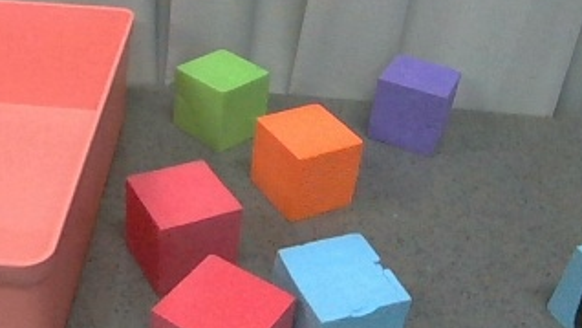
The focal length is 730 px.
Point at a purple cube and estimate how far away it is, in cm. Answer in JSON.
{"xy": [416, 88], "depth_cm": 62.8}
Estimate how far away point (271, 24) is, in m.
0.71
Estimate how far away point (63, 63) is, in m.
0.65
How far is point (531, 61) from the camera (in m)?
0.69
